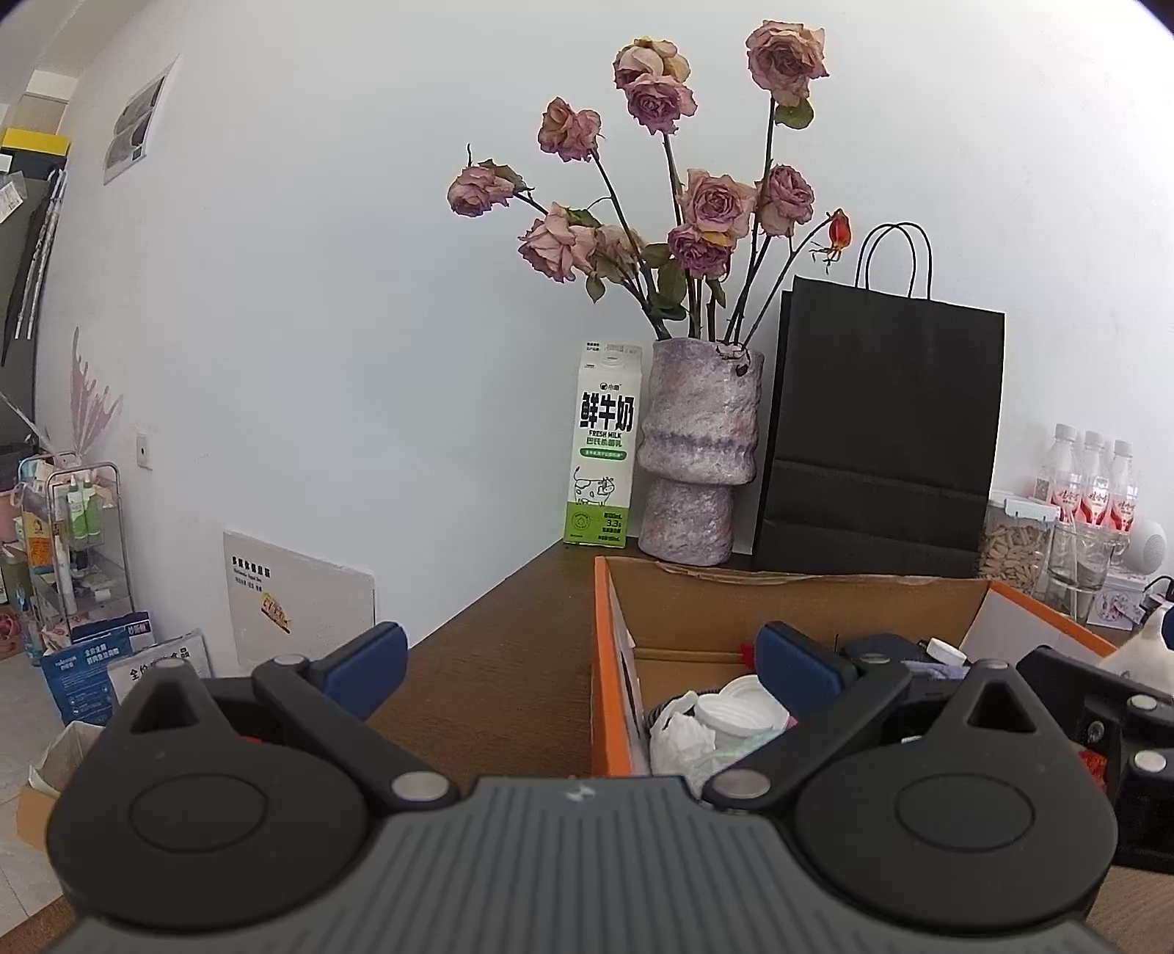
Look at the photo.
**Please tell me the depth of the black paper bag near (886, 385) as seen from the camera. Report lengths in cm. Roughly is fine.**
Looks like 51cm.

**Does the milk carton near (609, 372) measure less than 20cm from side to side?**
Yes.

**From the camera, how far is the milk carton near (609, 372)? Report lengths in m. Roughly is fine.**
Close to 0.60m.

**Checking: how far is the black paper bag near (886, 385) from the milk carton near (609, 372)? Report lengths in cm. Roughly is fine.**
Around 31cm.

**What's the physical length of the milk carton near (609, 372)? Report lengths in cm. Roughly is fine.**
It's about 23cm long.

